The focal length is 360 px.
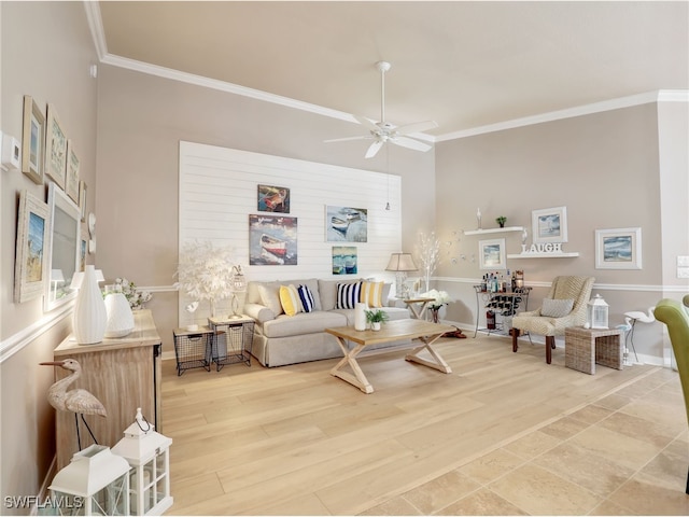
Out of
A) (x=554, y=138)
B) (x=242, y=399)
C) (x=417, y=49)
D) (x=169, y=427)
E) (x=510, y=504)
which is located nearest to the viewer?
(x=510, y=504)

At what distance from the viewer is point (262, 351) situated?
414 cm

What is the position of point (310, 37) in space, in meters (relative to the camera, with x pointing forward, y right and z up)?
(3.56, -0.34, 2.21)

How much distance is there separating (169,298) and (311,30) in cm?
337

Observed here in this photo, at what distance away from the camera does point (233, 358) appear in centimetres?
444

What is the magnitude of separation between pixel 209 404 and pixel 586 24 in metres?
4.83

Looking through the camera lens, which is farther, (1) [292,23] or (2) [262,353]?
(2) [262,353]

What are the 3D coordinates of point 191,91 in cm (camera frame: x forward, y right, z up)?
(448, -192, 210)

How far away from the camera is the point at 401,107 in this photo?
5.26m

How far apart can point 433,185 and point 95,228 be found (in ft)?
17.6

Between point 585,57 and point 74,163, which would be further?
point 585,57

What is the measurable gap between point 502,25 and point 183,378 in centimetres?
468

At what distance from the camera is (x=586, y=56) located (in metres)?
3.84

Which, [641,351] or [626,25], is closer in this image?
[626,25]

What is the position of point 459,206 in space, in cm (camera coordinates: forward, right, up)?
(641, 206, 94)

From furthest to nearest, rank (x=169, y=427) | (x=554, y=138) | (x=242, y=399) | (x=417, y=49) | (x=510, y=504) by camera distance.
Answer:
(x=554, y=138) > (x=417, y=49) > (x=242, y=399) > (x=169, y=427) > (x=510, y=504)

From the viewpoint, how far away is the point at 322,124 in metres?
5.48

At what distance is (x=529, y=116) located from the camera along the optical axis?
18.0ft

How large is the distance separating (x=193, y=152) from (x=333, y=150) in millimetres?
2091

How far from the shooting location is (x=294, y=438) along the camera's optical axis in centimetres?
245

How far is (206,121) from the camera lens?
4.58m

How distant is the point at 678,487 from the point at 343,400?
2159mm

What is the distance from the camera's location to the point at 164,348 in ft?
14.3
